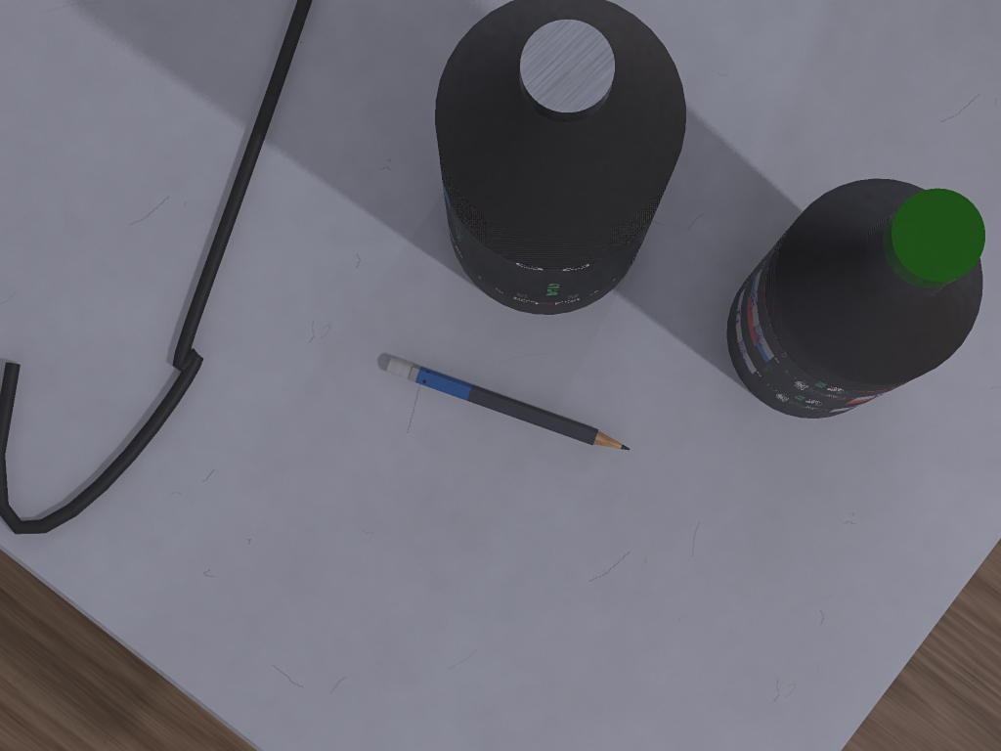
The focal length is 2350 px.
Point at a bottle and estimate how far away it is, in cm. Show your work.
Position in the image: (858, 297)
Edge pixels: (813, 202), (903, 383)
Apparent span = sqrt((903 - 813)**2 + (383 - 202)**2) = 202 px
Actual span ~ 7.4 cm
Depth = focal length * actual span / apparent span = 2350 * 7.4 / 202 = 86.1 cm
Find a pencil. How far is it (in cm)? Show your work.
Position in the image: (500, 403)
Edge pixels: (387, 363), (629, 449)
Apparent span = sqrt((629 - 387)**2 + (449 - 363)**2) = 257 px
Actual span ~ 11.3 cm
Depth = focal length * actual span / apparent span = 2350 * 11.3 / 257 = 103.3 cm
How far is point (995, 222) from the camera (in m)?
1.055
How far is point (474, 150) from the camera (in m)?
0.802
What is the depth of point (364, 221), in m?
1.054
